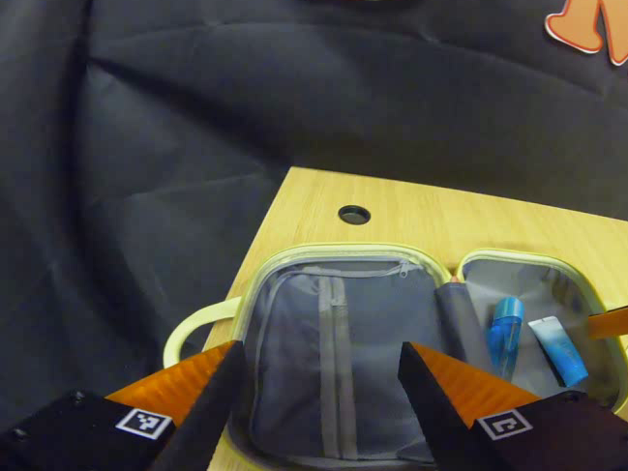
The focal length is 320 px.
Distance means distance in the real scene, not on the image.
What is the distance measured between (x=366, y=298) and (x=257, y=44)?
465 millimetres

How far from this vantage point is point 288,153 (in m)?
0.59

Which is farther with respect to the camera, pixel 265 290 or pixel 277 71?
pixel 277 71

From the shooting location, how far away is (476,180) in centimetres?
55.2

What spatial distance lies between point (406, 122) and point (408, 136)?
0.110ft

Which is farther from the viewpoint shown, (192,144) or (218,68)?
(192,144)

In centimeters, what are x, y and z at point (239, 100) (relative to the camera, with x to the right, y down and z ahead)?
(-13.8, -27.6, 50.0)

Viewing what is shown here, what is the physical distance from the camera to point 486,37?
326mm

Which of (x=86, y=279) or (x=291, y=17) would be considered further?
(x=86, y=279)

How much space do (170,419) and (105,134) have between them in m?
0.64

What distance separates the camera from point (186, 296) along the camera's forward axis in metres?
0.77

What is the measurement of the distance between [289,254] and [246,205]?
1.144ft

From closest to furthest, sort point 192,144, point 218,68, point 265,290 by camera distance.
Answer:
point 265,290 → point 218,68 → point 192,144

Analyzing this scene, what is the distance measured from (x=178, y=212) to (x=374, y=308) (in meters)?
0.50

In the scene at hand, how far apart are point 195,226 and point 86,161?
0.30 metres

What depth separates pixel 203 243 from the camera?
70.1 centimetres

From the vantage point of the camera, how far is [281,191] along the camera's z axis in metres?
0.60

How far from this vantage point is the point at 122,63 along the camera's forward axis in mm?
413

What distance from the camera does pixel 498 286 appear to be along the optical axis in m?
0.39

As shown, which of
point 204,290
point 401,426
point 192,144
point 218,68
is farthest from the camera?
point 204,290

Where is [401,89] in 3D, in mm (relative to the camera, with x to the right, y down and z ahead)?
(143, -271, 442)

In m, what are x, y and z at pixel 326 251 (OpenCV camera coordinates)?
(0.015, 0.023, 0.382)

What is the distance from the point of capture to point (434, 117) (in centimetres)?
47.0
